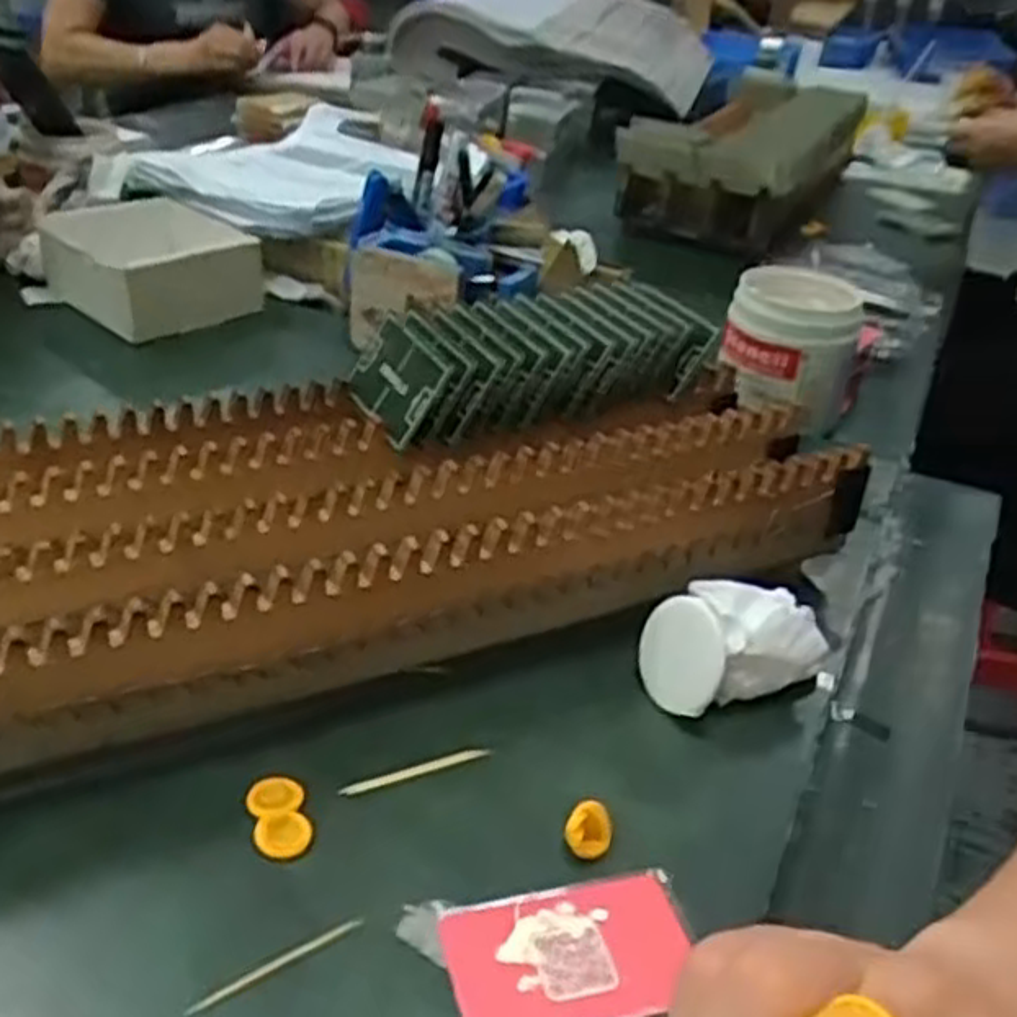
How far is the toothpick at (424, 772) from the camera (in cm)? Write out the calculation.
Opposite edges: (339, 795), (489, 749)
Physical span: about 6.6 cm
Span in pixels = sqrt((489 - 339)^2 + (795 - 749)^2) = 157 px
Focal length: about 1060 px
Distance from the camera = focal length * physical span / span in pixels = 1060 * 6.6 / 157 = 44.6 cm
